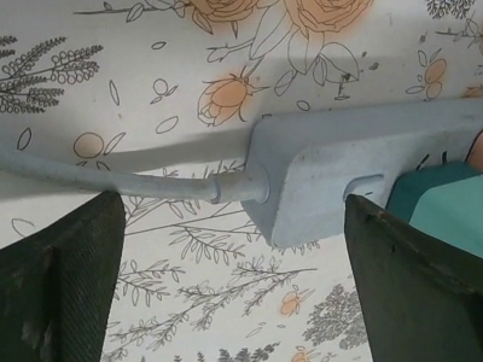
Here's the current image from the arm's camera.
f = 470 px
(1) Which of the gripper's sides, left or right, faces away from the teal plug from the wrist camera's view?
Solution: left
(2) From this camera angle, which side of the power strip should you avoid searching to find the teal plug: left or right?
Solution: left
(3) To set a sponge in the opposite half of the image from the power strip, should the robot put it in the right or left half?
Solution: left
